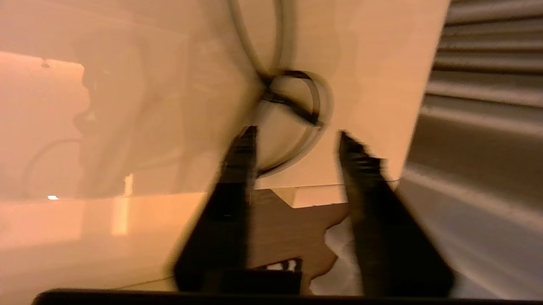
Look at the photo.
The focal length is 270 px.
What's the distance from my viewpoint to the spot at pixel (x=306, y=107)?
approx. 7.1 inches
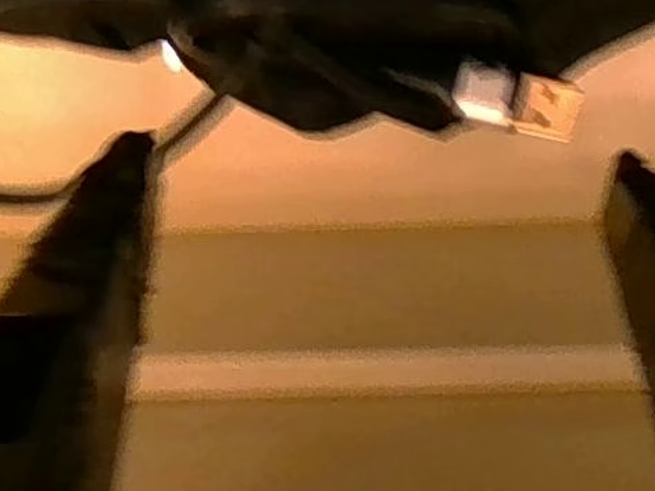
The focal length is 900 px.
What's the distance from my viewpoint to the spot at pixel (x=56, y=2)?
approx. 6.2 inches
